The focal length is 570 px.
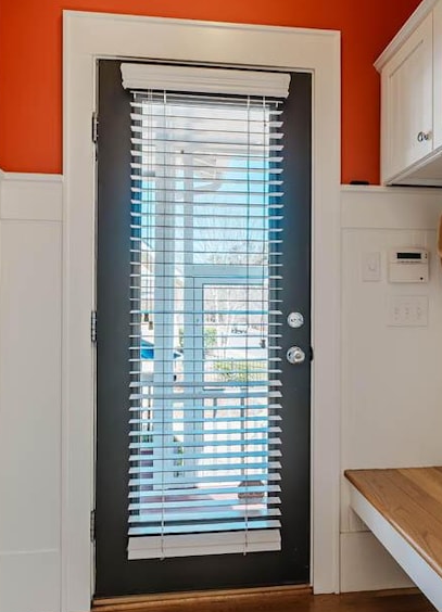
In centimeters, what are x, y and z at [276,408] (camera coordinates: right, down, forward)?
(23, 43, 236)

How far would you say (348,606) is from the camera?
7.39ft

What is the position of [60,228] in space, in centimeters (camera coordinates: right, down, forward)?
(-62, -30, 227)

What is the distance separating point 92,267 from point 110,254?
0.29 feet

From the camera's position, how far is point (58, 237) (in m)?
2.27

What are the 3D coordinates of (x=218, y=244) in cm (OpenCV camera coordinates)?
(-1, -25, 231)

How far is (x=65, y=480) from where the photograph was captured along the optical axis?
226 centimetres

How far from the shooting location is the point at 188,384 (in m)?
2.30

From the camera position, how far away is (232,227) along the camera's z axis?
2316 millimetres

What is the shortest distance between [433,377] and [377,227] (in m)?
0.69

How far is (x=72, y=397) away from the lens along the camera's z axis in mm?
2270

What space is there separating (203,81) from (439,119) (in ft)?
3.14

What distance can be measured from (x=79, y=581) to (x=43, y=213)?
1439mm

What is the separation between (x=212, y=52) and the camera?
2307 mm

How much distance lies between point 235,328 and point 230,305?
9 cm

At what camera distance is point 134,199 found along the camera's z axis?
230 centimetres

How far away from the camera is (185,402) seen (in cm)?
230

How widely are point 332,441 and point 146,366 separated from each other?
834 mm
